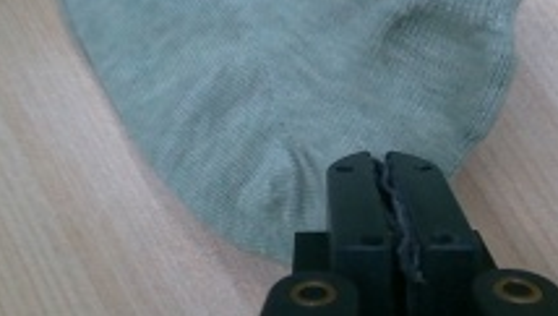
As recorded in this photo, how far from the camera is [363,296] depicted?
0.223ft

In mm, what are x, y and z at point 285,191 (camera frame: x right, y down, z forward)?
(1, 6, 104)

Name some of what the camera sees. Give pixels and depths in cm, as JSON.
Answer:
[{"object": "sock", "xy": [262, 14], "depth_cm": 12.3}]

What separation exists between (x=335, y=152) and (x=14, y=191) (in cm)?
7.8

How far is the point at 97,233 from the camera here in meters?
0.13

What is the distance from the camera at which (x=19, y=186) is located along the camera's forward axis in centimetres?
13.5

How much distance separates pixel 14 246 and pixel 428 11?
0.10 meters

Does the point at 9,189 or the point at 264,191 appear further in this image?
the point at 9,189

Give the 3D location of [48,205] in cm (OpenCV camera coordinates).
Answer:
(-5.2, 1.1, 13.3)

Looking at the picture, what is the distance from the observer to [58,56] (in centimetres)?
13.8

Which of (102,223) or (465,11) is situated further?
(102,223)

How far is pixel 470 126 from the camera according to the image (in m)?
0.10

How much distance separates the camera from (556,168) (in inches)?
4.41

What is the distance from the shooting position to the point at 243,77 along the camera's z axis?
0.12 m

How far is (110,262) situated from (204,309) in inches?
0.93

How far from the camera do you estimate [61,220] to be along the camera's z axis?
132mm

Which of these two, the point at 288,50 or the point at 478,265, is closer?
the point at 478,265

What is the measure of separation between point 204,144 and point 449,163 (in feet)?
0.17
